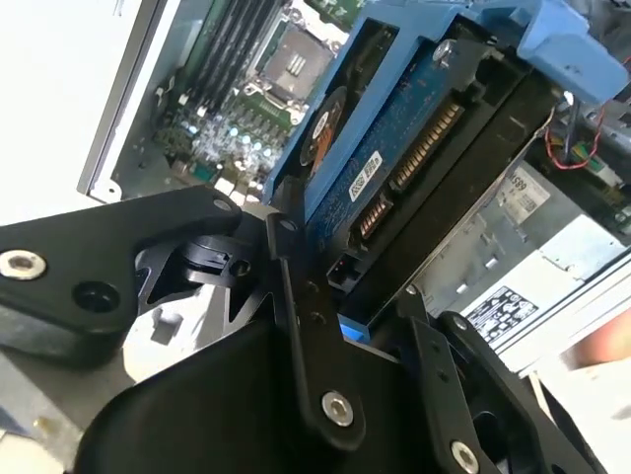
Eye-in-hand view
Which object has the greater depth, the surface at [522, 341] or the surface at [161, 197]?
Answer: the surface at [522, 341]
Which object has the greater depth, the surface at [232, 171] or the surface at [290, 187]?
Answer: the surface at [232, 171]
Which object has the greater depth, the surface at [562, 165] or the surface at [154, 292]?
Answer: the surface at [562, 165]
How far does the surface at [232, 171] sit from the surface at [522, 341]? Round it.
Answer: 36 centimetres
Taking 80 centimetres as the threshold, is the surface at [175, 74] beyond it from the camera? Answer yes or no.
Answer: no
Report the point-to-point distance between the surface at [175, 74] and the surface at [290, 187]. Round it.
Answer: 31 centimetres
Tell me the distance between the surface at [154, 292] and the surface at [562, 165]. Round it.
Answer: 38 centimetres
